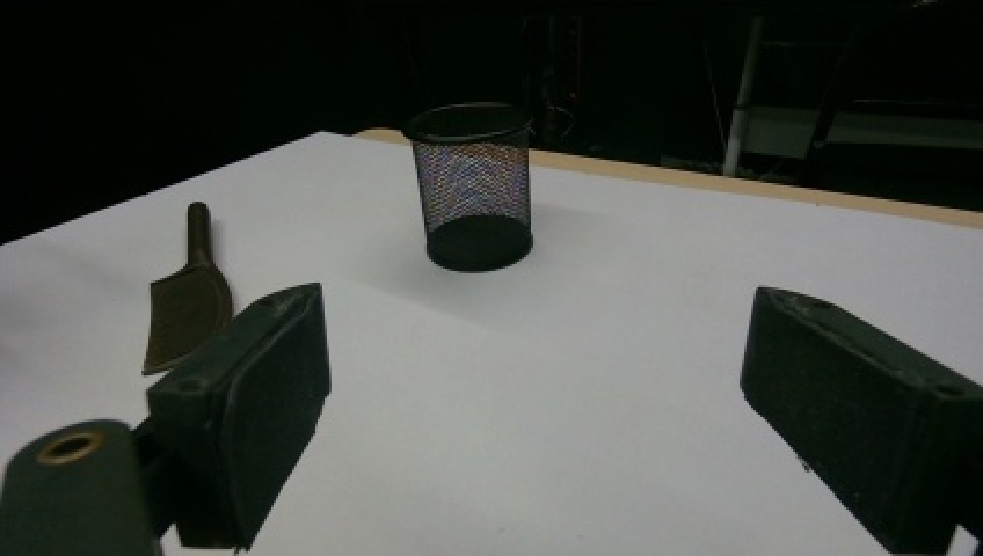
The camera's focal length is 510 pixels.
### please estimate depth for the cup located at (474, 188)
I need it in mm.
328 millimeters

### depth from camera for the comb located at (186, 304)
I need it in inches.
13.5 inches

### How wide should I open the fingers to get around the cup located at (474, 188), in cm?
7.7 centimeters

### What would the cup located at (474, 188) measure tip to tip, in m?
0.126 meters

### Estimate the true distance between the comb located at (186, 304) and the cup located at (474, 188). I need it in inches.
8.3 inches

